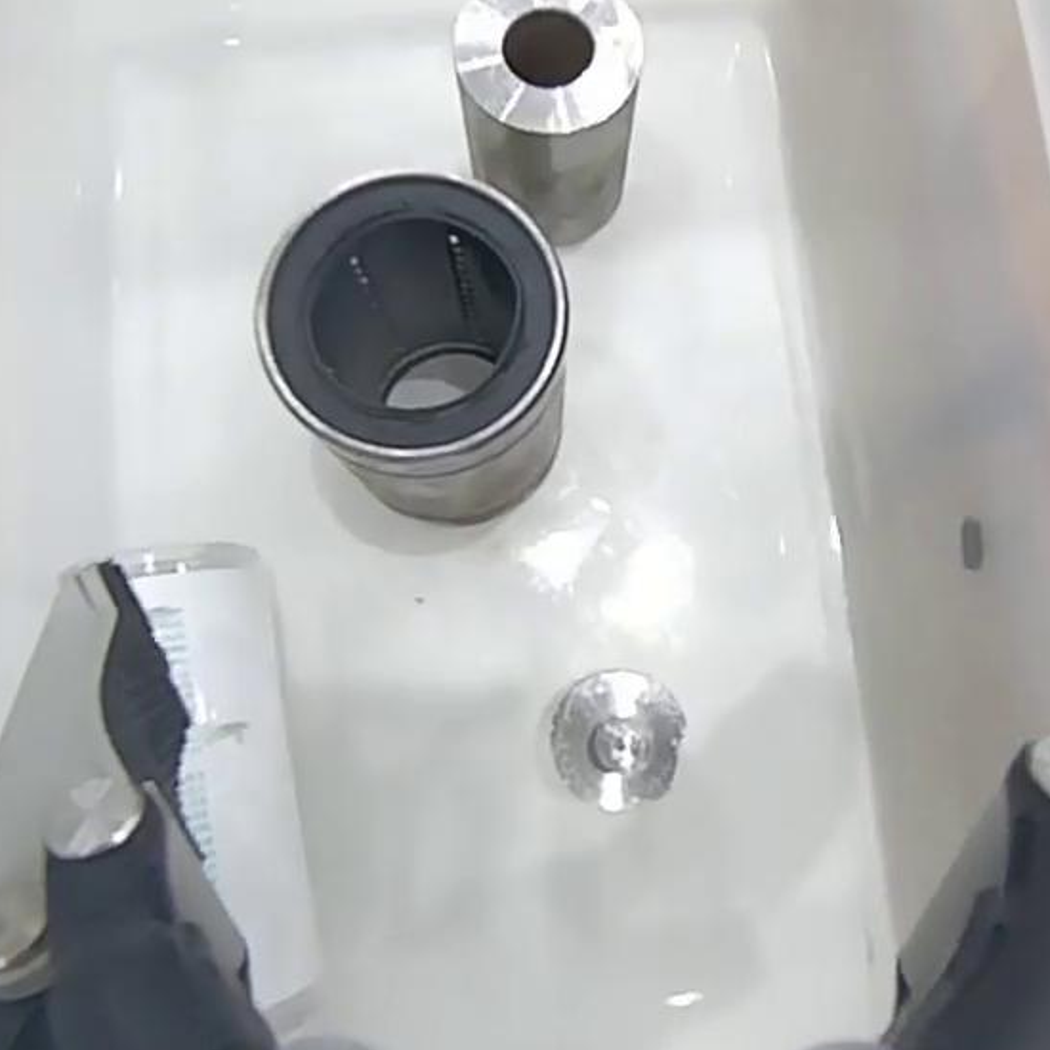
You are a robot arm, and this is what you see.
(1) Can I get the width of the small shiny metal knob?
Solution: 3.0cm
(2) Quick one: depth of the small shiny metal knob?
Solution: 20.8cm
